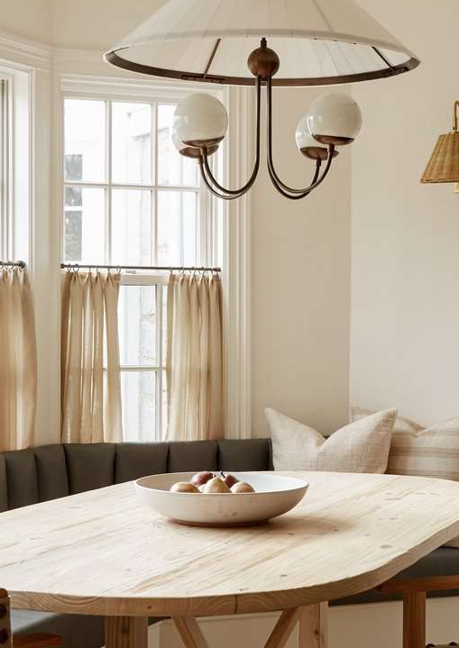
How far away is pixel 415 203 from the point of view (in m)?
5.00

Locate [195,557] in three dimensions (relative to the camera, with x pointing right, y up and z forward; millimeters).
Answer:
(-74, -500, 2450)

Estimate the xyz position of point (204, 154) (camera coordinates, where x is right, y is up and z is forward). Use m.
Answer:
(-0.07, 0.46, 3.17)

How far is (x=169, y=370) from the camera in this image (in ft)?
16.2

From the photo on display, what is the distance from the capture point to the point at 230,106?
5024 millimetres

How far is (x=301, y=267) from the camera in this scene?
5070mm

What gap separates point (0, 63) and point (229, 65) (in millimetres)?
1498

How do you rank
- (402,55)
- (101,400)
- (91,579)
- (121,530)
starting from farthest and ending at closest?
(101,400), (402,55), (121,530), (91,579)

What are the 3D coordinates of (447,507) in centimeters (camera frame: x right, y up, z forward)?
(61, -52, 319)

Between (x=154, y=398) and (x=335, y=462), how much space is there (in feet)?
2.86

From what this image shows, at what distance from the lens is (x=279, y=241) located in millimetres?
5044

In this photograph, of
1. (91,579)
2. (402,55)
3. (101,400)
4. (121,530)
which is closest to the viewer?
(91,579)

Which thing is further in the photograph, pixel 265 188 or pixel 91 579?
pixel 265 188

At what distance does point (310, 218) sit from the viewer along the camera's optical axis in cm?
507

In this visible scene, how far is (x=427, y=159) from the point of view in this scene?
4.98 metres

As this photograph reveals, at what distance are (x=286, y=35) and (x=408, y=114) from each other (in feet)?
7.85

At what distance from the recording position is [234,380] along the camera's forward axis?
4989 mm

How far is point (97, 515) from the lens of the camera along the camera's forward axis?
9.77 ft

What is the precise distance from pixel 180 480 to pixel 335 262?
2114 millimetres

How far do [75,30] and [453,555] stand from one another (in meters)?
2.61

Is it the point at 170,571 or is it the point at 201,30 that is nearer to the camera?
the point at 170,571

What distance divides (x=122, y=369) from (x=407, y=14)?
196cm

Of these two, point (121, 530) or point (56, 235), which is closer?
point (121, 530)
